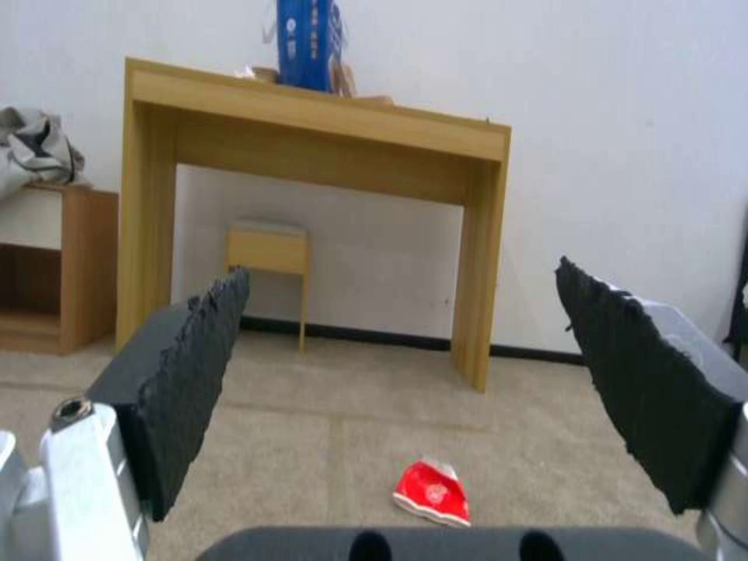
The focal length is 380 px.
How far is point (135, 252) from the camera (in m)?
1.365
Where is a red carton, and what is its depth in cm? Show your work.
Position in the image: (431, 493)
Endpoints: (400, 480), (468, 502)
Apparent size = √((468 − 400)² + (502 − 480)²) = 71 px
Real size ≈ 14.9 cm
Distance = focal length × real size / apparent size = 380 × 14.9 / 71 = 79.7 cm
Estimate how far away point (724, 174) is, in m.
1.973
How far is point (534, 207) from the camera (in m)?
1.911
